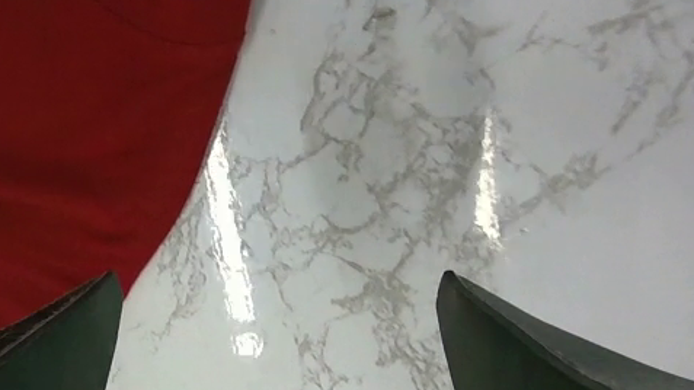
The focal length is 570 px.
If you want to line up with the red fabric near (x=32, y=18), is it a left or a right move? left
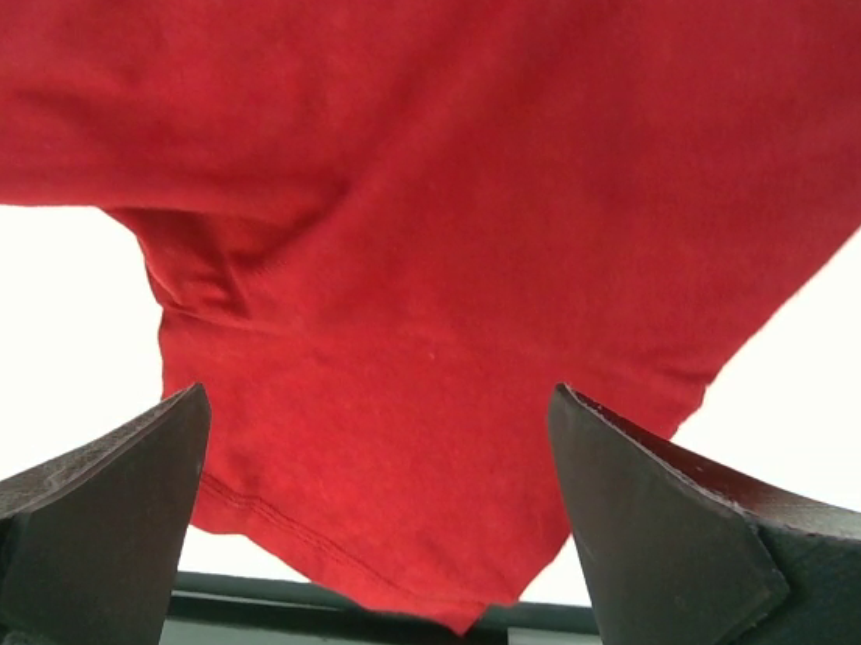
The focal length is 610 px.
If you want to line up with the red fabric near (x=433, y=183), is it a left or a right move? right
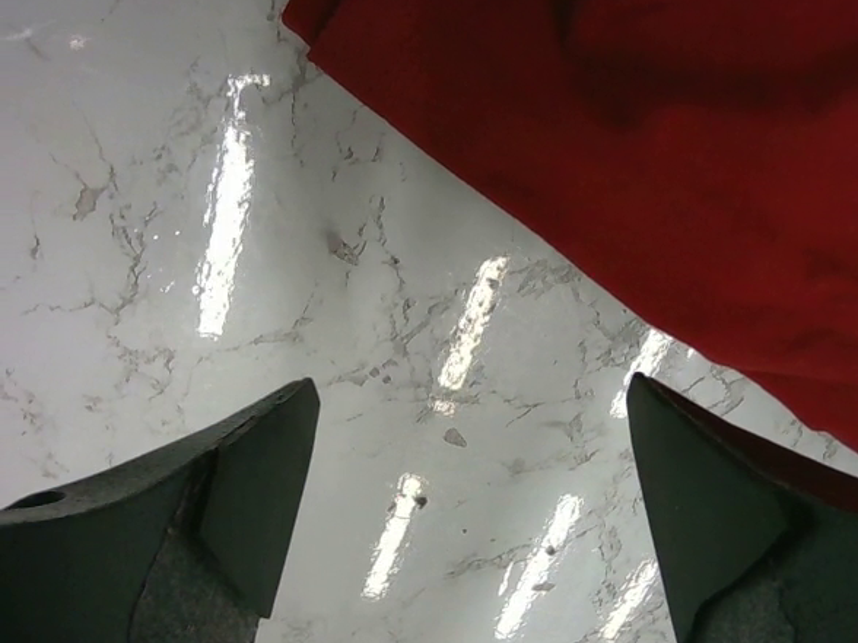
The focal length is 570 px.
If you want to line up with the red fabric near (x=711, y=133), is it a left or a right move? right
